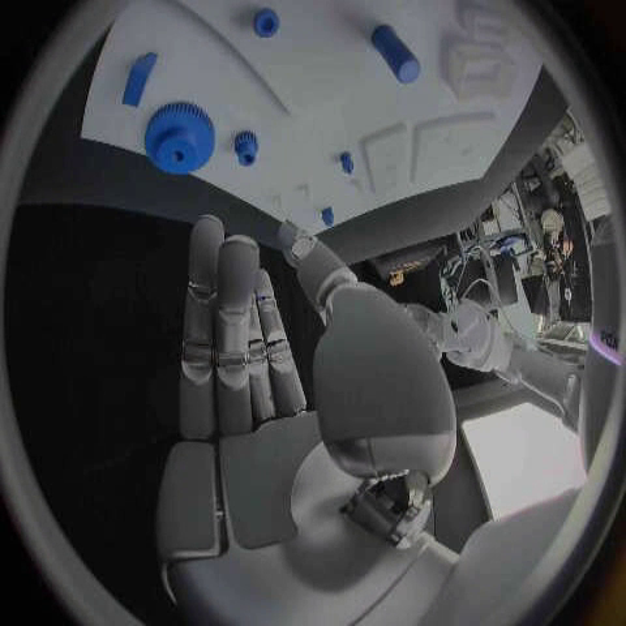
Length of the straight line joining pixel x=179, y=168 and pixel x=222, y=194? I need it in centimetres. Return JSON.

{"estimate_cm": 9.1}

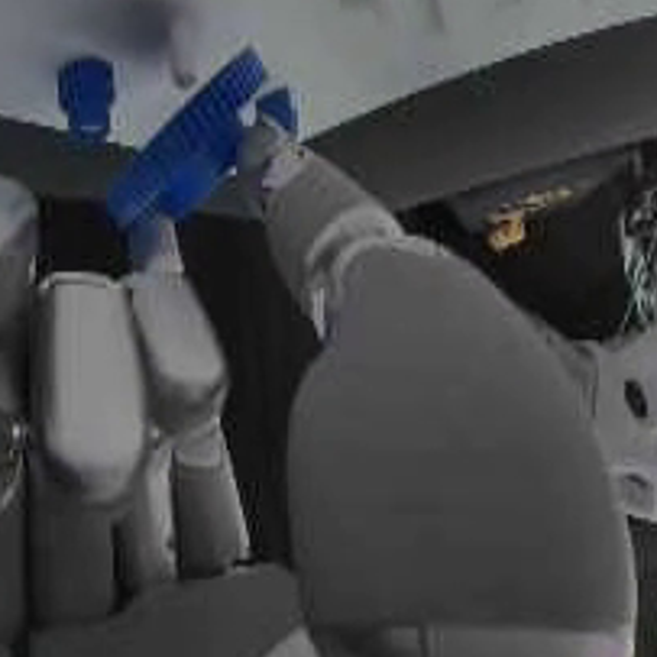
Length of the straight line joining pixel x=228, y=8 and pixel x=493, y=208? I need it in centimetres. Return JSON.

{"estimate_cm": 172.7}

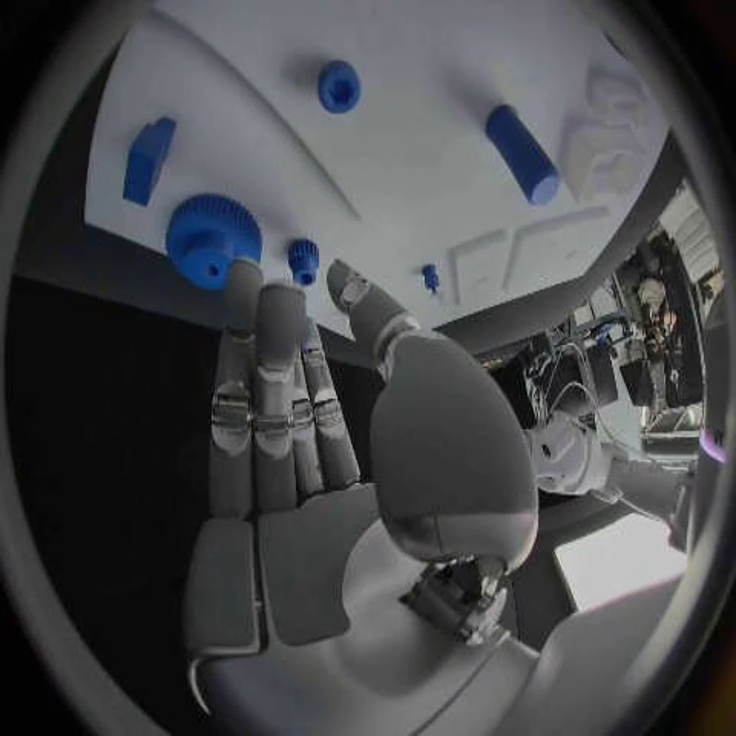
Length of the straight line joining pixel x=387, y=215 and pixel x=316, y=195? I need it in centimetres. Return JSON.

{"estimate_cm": 4.6}

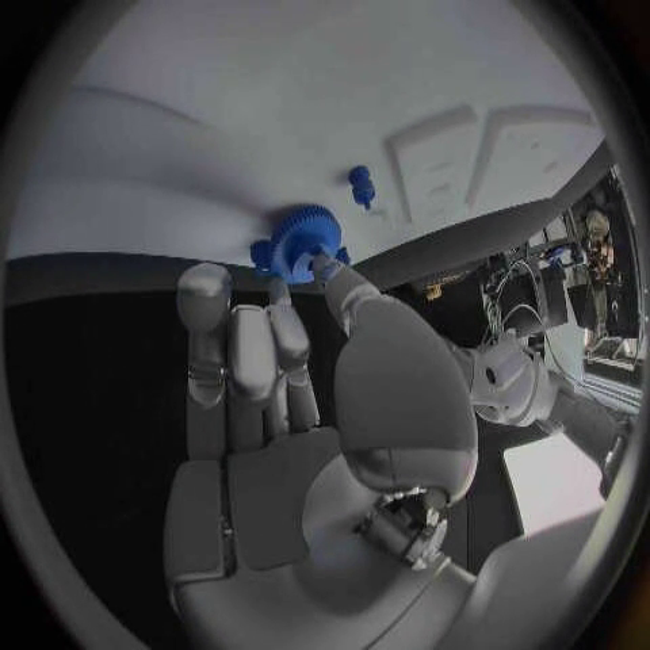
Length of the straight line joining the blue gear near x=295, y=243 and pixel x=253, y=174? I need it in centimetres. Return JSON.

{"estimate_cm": 5.5}

